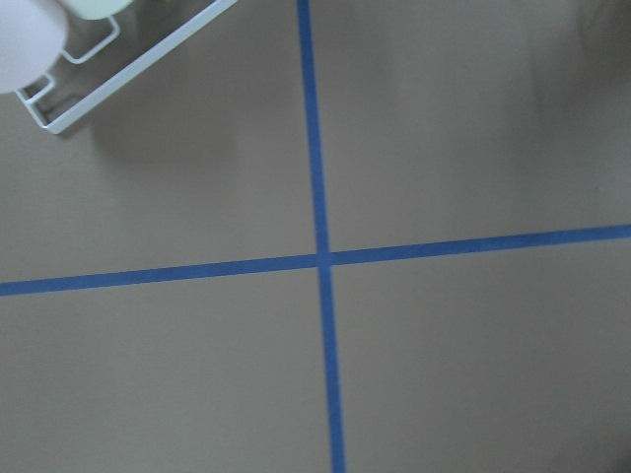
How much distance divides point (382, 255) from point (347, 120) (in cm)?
10.7

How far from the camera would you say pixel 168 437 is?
33.6cm

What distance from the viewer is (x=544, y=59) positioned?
0.350 metres

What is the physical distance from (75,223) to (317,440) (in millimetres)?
247

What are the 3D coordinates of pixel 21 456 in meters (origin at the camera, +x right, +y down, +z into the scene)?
(-0.220, 0.163, 0.340)

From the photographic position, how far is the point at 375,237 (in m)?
0.342

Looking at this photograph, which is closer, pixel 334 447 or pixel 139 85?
pixel 334 447

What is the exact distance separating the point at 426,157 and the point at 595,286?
0.153 metres

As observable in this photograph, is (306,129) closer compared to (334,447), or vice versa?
(334,447)

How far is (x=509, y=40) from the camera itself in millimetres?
353

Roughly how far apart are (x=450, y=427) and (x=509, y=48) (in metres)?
0.286

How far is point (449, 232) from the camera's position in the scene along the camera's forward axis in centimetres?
34.0

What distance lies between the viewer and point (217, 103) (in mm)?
360

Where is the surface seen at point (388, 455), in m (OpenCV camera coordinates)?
(0.052, 0.154, 0.326)

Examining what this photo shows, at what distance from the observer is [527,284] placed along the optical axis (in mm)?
333

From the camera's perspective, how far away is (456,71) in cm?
35.2

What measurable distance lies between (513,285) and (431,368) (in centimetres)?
8.5

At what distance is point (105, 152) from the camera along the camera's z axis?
0.361 metres

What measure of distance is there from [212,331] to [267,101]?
181 millimetres

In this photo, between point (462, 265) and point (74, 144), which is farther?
point (74, 144)

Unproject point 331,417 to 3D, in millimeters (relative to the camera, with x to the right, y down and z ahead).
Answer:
(11, 128, 330)
